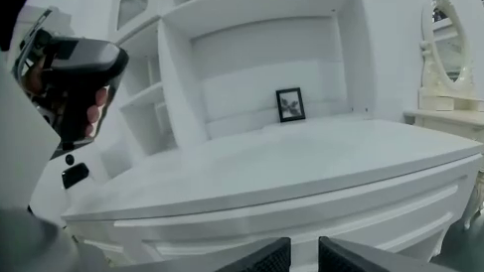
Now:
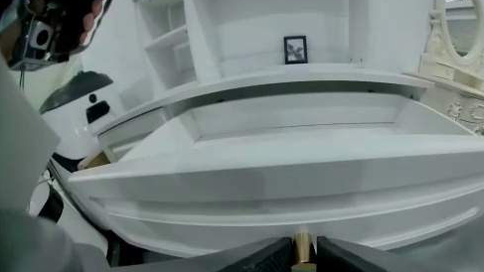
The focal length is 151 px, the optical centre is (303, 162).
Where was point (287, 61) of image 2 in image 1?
[282, 118]
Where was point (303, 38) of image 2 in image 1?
[297, 90]
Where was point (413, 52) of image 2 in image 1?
[411, 89]
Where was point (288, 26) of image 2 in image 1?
[280, 78]
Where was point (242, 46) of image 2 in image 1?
[229, 104]
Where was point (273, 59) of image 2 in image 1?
[267, 117]
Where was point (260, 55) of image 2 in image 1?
[251, 113]
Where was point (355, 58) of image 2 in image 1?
[357, 107]
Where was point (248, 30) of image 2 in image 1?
[236, 85]
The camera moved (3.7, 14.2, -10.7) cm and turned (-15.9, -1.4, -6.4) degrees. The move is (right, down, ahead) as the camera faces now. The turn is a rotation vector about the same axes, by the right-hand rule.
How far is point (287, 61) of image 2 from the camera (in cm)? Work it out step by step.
Match in image 1: (282, 118)
Lens distortion: too large to triangulate
Estimated depth ≈ 70.4 cm
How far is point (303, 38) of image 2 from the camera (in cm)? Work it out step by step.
Match in image 1: (297, 90)
Lens distortion: too large to triangulate
Estimated depth ≈ 66.9 cm
